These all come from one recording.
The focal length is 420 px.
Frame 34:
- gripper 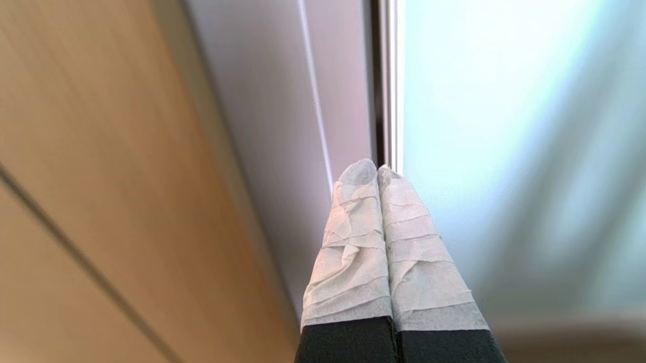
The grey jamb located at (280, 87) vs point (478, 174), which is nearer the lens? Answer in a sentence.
From the camera's viewpoint, the closer of the grey jamb located at (280, 87) and point (478, 174) is the grey jamb located at (280, 87).
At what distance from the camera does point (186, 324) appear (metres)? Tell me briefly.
Point (186, 324) appears at a camera distance of 0.435 m.
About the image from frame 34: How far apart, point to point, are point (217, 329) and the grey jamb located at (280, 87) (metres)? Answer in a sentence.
The distance from point (217, 329) to the grey jamb located at (280, 87) is 0.265 m.
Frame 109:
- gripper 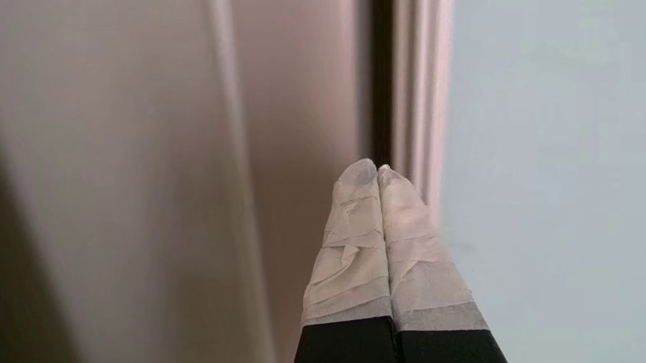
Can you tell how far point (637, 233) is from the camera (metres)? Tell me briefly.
Point (637, 233) sits 0.217 m from the camera.
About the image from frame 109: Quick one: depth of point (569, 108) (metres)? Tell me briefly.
The camera sees point (569, 108) at a depth of 0.192 m.
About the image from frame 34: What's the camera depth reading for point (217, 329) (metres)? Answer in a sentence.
By my estimate, point (217, 329) is 0.448 m from the camera.
